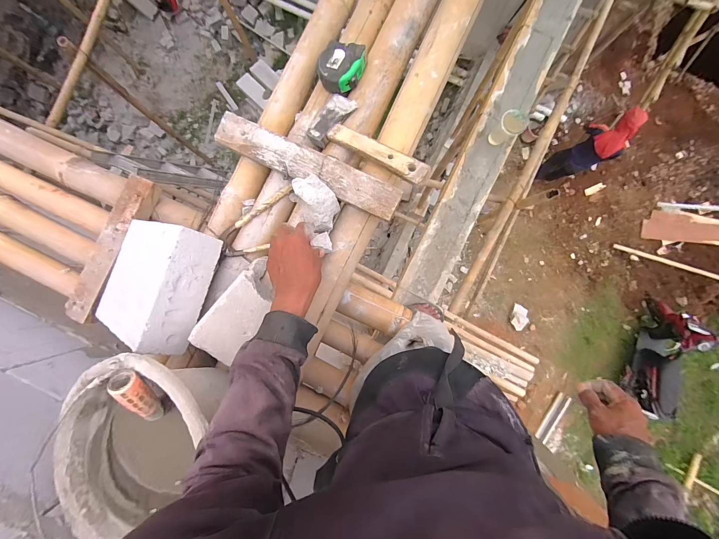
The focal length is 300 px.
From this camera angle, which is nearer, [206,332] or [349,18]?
[206,332]

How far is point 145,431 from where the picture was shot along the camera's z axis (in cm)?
47.5

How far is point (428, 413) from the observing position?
12.39 inches

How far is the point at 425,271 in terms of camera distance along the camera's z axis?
1259 millimetres

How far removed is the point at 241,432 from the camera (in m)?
0.31

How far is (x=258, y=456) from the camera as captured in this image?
30.7 centimetres

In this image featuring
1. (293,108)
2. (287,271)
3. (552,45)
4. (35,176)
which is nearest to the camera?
(287,271)

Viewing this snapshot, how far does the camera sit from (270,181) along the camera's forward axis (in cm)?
56.7

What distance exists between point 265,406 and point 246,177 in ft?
1.34

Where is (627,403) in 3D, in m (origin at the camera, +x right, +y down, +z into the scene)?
(0.393, 0.196, 0.445)

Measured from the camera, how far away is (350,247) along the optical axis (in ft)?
1.77

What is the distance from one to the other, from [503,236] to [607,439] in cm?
218.2

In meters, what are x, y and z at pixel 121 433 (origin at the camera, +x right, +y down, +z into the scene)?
(-0.362, 0.249, 0.462)

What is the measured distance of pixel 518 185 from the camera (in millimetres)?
2249

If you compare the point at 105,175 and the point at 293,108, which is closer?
the point at 293,108

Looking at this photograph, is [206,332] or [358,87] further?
[358,87]

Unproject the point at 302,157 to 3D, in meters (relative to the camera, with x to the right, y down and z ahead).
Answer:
(-0.098, -0.190, 0.518)

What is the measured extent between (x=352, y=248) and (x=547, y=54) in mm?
1342

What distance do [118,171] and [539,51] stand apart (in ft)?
7.70

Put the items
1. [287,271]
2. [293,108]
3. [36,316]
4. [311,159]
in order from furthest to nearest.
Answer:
[36,316], [293,108], [311,159], [287,271]

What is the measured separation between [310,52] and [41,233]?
2.315ft

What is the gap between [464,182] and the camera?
1.25 meters

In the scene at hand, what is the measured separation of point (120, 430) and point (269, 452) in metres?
0.31
